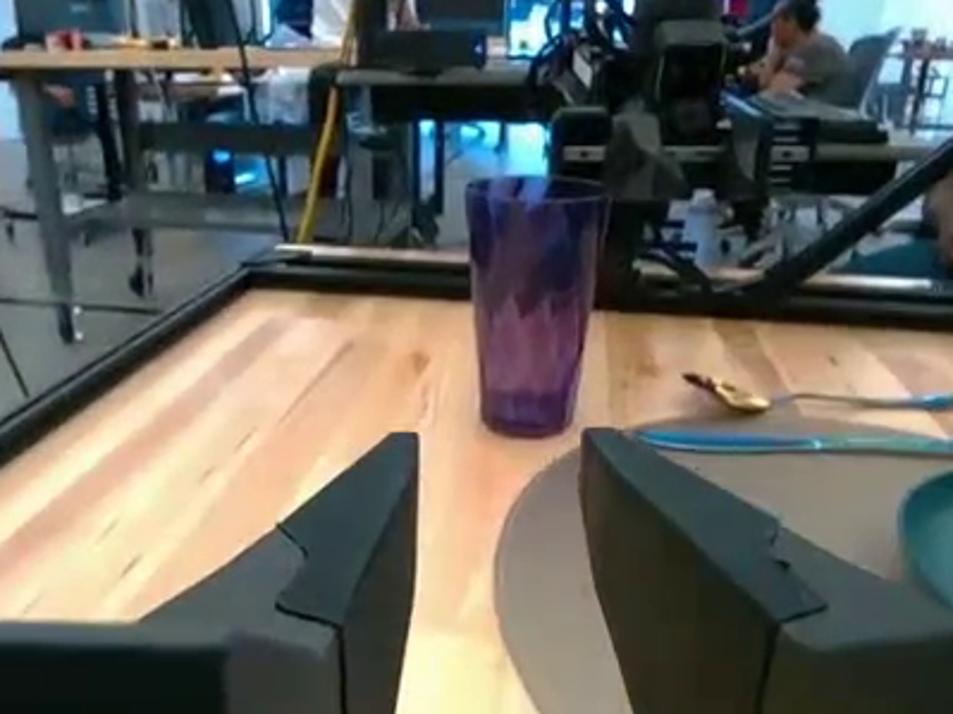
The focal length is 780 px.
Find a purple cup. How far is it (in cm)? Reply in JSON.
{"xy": [536, 216], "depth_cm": 45.1}
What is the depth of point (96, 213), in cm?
341.2
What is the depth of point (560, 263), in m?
0.47
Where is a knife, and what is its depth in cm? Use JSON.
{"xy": [748, 445], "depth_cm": 49.9}
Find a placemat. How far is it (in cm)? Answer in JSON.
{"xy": [834, 495], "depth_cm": 44.5}
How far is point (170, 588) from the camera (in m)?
0.37
